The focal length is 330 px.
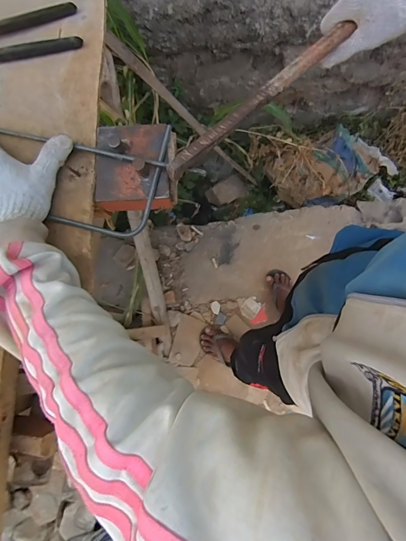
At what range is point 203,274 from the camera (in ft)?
4.62

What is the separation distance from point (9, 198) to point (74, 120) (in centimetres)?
13.5

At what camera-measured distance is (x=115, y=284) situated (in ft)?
4.61

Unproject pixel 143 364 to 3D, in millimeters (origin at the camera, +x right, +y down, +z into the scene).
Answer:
(-49, 74, 289)

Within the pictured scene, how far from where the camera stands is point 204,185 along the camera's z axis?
1.92 meters

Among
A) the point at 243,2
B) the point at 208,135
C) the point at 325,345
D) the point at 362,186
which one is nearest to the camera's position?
the point at 325,345

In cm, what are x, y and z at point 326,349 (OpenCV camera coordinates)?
(11.2, 6.8, 31.3)

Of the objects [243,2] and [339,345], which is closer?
[339,345]

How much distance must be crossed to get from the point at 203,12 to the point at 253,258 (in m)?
0.95

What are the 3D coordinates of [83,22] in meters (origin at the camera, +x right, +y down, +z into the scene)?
(-0.165, -0.344, 0.418)

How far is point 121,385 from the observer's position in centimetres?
26.1

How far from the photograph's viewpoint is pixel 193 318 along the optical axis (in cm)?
140.1

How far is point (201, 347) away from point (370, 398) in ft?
3.84

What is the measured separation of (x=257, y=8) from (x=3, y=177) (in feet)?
3.92

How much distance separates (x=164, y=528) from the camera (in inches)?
7.45

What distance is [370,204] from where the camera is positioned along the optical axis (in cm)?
140.0

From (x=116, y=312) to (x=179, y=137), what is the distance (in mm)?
818

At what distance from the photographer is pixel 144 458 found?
0.23 metres

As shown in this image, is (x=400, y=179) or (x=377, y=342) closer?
(x=377, y=342)

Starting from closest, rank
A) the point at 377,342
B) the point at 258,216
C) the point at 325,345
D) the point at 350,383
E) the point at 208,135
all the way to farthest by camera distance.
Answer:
the point at 377,342
the point at 350,383
the point at 325,345
the point at 208,135
the point at 258,216

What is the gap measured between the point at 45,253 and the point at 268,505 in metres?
0.27

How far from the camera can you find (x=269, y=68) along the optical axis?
137.1 centimetres

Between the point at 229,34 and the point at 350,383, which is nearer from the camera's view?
the point at 350,383
